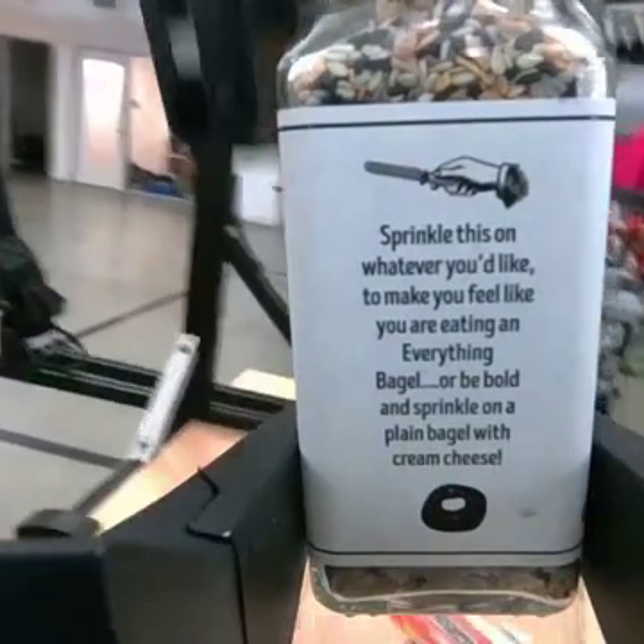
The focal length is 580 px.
Input: Is the width of the white printed label @ (449,194) above 2.1 cm?
Output: Yep
Input: Measure longest side of the white printed label @ (449,194). Report lengths in cm. No need to be exact. Number only.
Output: 6
Input: Report the depth value at the white printed label @ (449,194). Report lengths in cm. No need to be exact. Number only.
Output: 7
